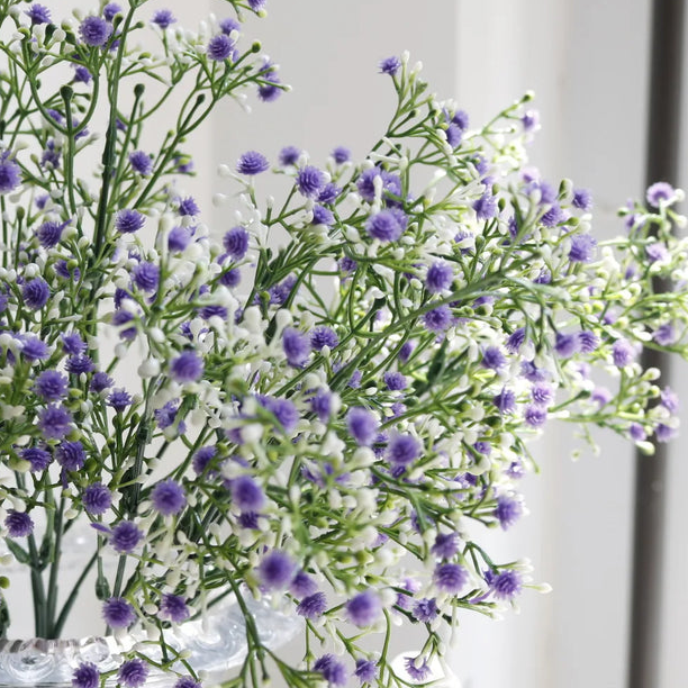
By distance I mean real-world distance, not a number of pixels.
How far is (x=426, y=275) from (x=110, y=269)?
15 centimetres

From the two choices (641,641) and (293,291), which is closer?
(293,291)

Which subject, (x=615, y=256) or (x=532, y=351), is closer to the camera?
(x=532, y=351)

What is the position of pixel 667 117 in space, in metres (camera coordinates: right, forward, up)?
(0.28, 0.97, 0.20)

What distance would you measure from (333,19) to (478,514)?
53cm

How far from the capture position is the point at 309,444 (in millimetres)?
517

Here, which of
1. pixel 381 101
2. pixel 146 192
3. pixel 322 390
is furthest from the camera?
pixel 381 101

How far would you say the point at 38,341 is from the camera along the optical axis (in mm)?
472

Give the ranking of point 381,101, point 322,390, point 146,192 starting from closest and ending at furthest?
point 322,390 → point 146,192 → point 381,101

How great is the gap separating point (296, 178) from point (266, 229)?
3 centimetres

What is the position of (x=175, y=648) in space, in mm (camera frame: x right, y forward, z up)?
(-81, 547, -146)

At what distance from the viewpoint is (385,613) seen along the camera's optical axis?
20.0 inches

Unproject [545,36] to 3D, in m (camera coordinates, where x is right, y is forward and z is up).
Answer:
(0.17, 0.95, 0.26)

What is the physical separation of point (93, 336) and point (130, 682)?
0.51ft

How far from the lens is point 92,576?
66cm

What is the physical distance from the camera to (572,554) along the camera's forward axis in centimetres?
100

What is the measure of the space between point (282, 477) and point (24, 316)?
160 mm

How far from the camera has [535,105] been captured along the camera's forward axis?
0.94 meters

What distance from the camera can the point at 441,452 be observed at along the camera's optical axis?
497mm

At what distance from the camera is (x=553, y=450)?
0.99 metres

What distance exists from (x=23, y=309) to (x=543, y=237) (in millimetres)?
239

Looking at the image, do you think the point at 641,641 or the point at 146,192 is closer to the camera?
the point at 146,192

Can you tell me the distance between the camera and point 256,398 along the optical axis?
45cm
